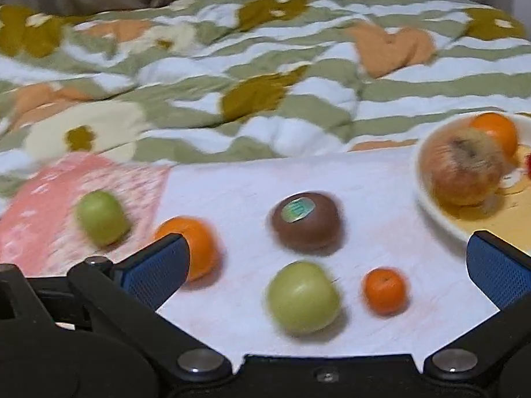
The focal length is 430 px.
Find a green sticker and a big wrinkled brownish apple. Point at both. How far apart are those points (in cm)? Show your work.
Green sticker: pixel (299, 209), depth: about 35.2 cm
Big wrinkled brownish apple: pixel (467, 170), depth: about 35.1 cm
Difference across the image: about 14.5 cm
Depth difference = 35.2 - 35.1 = 0.1 cm
Distance = sqrt(difference across the image^2 + depth difference^2) = sqrt(14.5^2 + 0.1^2) = 14.5 cm
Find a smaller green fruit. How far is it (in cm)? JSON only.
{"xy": [101, 217], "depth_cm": 35.5}
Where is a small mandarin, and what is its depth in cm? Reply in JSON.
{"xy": [386, 291], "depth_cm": 30.3}
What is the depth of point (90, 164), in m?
0.48
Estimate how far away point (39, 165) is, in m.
0.73
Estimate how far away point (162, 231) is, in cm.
33.2
